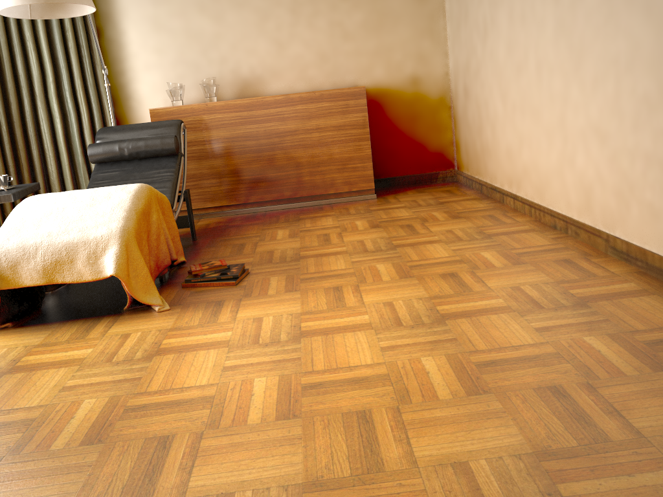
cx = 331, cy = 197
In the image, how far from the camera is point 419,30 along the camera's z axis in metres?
4.83

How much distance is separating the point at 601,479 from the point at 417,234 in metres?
2.18

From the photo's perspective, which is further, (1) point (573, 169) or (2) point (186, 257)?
(2) point (186, 257)

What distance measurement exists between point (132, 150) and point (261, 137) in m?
1.09

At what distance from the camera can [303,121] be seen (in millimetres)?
4461

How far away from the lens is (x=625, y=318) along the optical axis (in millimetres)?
1915

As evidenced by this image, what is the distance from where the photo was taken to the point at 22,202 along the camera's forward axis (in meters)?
2.72

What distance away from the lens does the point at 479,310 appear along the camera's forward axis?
6.95ft

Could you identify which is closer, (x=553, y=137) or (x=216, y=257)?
(x=553, y=137)

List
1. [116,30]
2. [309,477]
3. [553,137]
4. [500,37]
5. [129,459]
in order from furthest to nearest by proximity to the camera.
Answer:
[116,30]
[500,37]
[553,137]
[129,459]
[309,477]

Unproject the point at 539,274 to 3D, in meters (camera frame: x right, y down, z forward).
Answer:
(0.89, 0.33, 2.44)

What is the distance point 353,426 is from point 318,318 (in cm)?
76

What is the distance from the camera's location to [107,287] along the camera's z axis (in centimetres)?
292

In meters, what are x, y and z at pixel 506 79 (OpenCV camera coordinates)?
(1.11, -0.75, 3.62)

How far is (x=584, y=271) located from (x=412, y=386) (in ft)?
3.83

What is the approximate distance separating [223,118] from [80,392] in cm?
289

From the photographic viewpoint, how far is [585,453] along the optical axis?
1261 mm

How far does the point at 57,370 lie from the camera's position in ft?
6.51

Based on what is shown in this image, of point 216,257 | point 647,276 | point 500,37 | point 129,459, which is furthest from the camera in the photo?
point 500,37

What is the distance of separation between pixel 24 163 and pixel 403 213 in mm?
2767

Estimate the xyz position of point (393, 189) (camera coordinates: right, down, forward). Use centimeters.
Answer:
(54, -6, 492)

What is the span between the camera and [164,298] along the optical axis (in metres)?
2.65

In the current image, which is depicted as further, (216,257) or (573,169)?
(216,257)
